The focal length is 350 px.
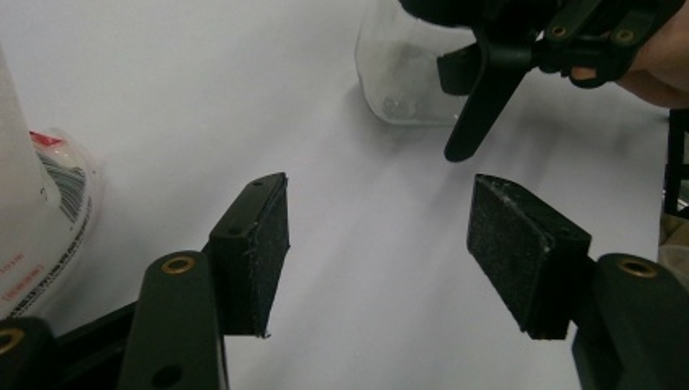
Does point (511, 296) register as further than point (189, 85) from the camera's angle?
No

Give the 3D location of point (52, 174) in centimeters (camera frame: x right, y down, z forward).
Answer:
(-10.3, -0.7, 12.3)

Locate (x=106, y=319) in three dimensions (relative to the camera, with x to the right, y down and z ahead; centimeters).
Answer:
(-4.3, 2.3, 6.4)

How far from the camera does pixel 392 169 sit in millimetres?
221

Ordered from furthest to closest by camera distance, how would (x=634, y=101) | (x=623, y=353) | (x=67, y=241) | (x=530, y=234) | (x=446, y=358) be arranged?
1. (x=634, y=101)
2. (x=446, y=358)
3. (x=67, y=241)
4. (x=530, y=234)
5. (x=623, y=353)

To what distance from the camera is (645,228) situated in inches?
9.66

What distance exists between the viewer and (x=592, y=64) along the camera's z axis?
0.487 ft

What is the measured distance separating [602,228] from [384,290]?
164 millimetres

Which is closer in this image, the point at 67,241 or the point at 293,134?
the point at 67,241

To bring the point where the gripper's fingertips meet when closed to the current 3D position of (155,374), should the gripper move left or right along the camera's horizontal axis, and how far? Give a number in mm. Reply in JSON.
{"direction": "left", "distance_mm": 35}

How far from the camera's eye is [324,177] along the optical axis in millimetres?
207

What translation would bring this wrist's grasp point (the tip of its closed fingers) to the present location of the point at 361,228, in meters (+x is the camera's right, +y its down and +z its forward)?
(0.000, 0.017, 0.087)

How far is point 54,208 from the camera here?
11.7 centimetres

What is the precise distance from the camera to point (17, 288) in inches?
4.64

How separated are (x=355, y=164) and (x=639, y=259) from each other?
0.16 metres

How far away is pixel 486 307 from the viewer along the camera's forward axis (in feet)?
0.64

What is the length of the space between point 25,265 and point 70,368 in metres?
0.08

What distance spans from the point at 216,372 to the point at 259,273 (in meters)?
0.03

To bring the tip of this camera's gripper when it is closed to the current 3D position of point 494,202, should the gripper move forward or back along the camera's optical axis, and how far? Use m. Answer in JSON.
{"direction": "back", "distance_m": 0.020}

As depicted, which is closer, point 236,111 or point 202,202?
point 202,202

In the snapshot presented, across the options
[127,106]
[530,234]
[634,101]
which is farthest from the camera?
[634,101]

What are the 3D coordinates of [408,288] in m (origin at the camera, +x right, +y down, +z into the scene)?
(0.034, 0.050, 0.189)

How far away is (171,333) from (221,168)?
0.15 metres

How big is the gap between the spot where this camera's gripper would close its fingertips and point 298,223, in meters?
0.09

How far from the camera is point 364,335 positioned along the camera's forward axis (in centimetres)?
17.3

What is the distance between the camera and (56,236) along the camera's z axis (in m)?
0.12

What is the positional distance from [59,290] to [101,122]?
0.09 meters
